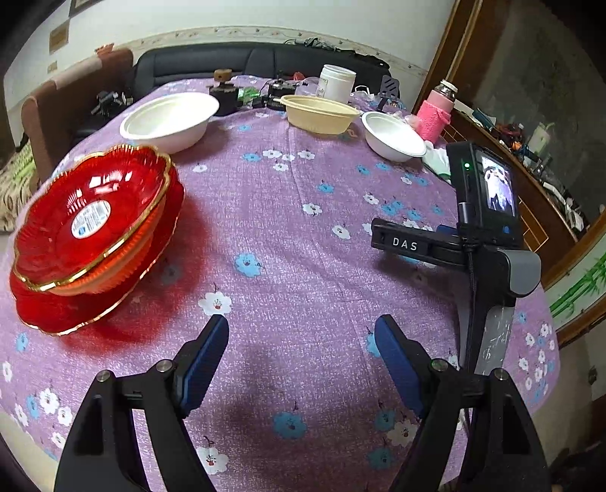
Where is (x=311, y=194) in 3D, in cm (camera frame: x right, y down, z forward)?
(1.1, -7.0, 26.6)

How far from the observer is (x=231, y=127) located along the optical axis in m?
0.328

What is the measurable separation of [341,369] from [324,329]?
0.112 feet

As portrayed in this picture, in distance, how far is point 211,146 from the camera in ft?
0.957

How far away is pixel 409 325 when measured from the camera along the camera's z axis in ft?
0.613

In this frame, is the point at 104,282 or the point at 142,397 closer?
the point at 142,397

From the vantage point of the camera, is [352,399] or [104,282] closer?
[104,282]

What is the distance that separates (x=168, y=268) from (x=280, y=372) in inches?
4.81

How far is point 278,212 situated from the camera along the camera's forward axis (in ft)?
0.779

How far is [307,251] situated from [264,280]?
51mm

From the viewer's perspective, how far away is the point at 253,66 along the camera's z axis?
1.051 meters

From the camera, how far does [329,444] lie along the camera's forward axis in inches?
4.67

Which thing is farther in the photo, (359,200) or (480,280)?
(359,200)

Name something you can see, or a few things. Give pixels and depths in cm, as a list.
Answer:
- sofa (227, 61): 100.4 cm

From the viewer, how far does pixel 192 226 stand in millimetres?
204

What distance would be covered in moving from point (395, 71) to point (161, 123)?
1842mm

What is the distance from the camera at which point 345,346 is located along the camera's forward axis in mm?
166

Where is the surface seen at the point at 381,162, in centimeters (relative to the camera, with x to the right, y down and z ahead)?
(13.5, -15.8, 35.8)
